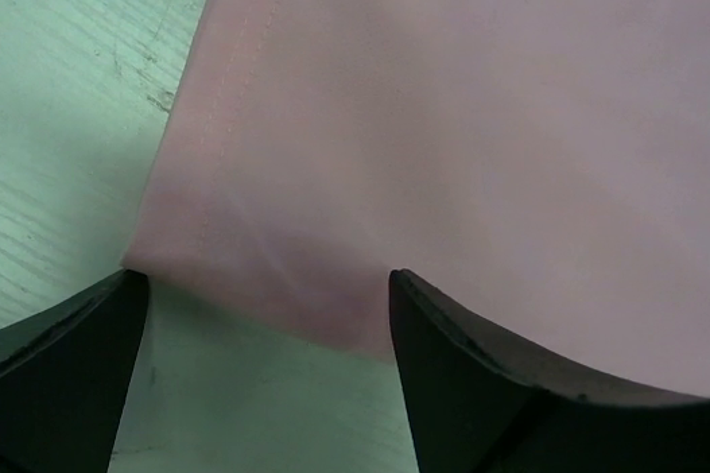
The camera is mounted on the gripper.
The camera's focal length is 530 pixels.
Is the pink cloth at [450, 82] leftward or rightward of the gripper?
right
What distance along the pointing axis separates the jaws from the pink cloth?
5.4 cm
